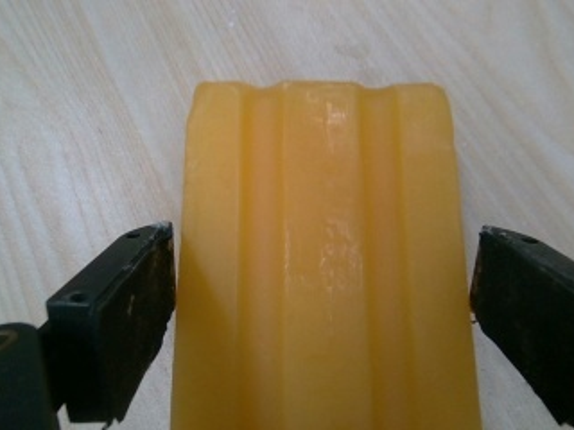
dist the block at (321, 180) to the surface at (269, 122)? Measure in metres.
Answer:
0.021 m
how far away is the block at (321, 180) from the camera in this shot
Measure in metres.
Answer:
0.100 m
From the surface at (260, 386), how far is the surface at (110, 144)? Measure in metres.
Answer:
0.094 m
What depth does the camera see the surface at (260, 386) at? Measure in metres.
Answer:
0.091 m
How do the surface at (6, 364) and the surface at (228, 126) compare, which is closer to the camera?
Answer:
the surface at (6, 364)
